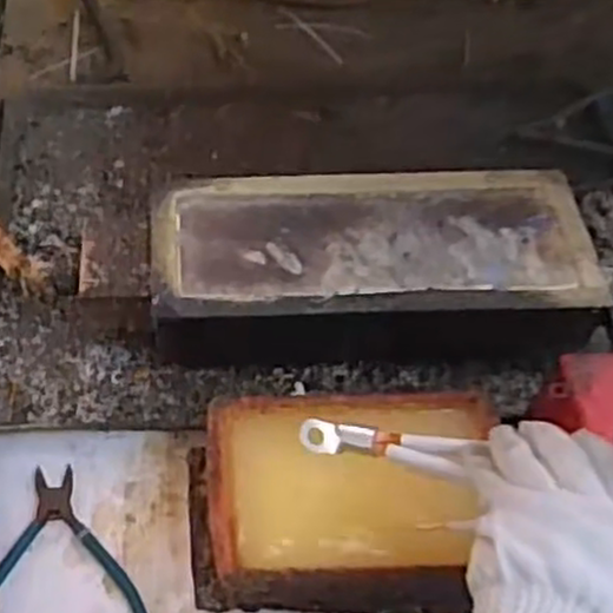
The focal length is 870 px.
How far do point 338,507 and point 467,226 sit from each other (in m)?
0.256

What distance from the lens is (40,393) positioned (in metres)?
0.677

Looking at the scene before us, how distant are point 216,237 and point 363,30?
449mm

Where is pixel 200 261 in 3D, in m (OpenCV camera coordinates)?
(-0.083, -0.036, 0.670)

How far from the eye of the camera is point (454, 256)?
0.696m

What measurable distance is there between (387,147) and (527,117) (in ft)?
0.513

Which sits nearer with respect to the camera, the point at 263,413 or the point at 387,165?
the point at 263,413

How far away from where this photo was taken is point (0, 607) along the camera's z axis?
0.572 metres

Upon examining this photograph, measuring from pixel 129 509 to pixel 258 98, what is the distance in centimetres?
47.2

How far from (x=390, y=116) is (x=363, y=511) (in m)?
0.466

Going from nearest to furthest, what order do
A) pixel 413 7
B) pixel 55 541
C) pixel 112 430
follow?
pixel 55 541, pixel 112 430, pixel 413 7

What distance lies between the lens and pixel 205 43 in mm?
982

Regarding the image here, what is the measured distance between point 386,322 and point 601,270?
0.166 m

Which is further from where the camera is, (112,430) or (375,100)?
(375,100)

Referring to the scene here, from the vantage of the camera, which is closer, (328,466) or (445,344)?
(328,466)

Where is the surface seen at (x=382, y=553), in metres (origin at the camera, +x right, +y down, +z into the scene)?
(0.046, 0.156, 0.568)

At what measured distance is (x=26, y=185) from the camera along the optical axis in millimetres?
811

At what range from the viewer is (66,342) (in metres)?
0.709

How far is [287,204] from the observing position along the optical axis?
2.339ft

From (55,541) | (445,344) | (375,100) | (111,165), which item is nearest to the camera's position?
(55,541)

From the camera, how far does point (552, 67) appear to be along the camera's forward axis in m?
0.998

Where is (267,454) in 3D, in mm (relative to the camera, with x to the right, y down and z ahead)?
(-29, 102, 606)

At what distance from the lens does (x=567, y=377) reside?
61.1 centimetres
